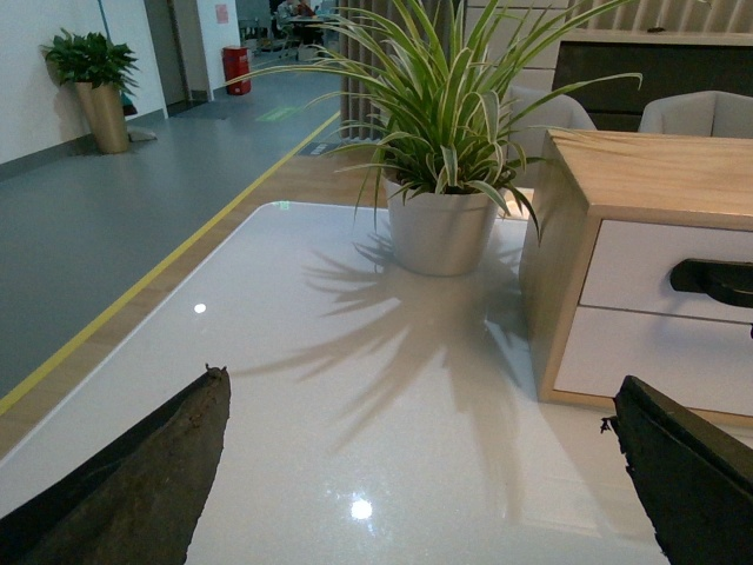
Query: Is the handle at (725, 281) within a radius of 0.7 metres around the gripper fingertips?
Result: yep
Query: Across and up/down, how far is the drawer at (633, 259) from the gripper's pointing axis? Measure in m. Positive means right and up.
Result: (0.194, -0.094)
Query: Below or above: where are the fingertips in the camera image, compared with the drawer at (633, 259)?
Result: below
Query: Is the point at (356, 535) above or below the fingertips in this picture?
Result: below
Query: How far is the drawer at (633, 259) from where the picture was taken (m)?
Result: 0.366
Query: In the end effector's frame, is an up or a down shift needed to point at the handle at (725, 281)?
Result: down
